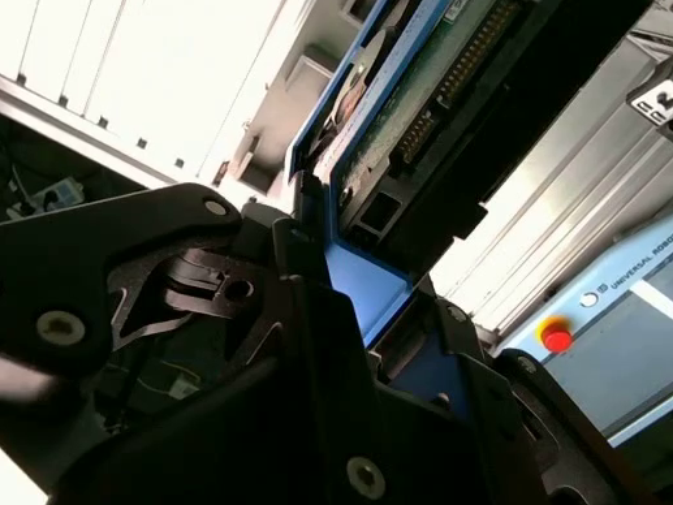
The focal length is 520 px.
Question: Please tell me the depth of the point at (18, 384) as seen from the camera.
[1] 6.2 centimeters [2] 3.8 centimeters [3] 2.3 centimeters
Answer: [1]

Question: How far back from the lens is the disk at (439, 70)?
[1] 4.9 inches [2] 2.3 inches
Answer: [1]

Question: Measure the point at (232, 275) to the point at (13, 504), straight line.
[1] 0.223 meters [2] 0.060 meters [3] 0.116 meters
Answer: [2]

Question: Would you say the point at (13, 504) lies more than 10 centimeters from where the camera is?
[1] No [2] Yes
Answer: [1]

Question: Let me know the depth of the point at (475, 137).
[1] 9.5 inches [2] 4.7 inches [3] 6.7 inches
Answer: [2]

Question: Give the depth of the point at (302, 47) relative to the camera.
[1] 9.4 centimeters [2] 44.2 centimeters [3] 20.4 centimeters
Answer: [2]

